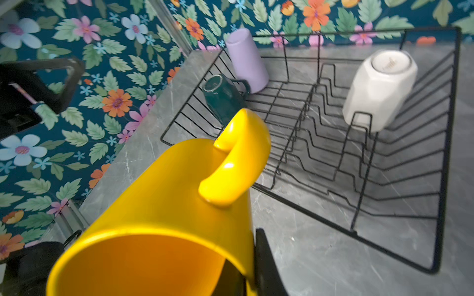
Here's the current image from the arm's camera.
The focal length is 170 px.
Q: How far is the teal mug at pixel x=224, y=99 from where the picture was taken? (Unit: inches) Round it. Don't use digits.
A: fourteen inches
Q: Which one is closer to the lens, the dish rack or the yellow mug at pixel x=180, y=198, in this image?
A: the yellow mug
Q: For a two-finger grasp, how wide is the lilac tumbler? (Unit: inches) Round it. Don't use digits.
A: three inches
